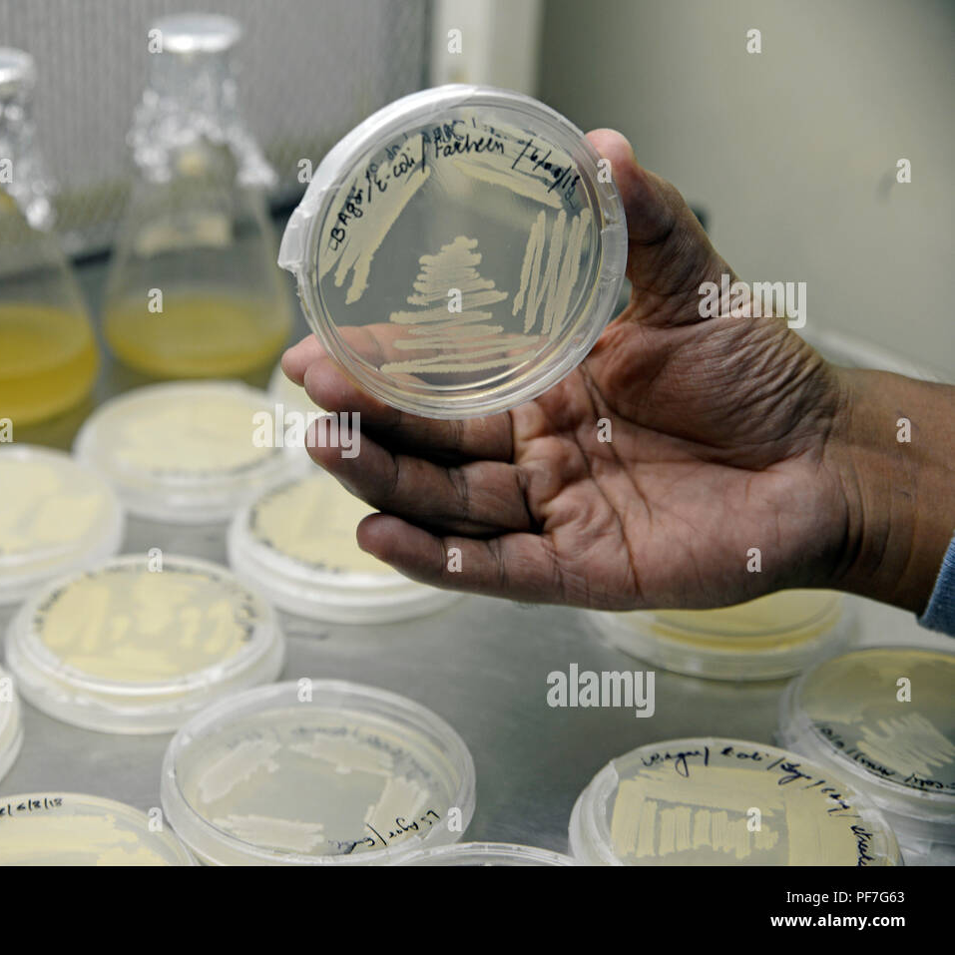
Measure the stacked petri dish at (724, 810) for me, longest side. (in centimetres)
9.0 centimetres
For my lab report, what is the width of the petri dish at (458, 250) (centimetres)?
9.2 centimetres
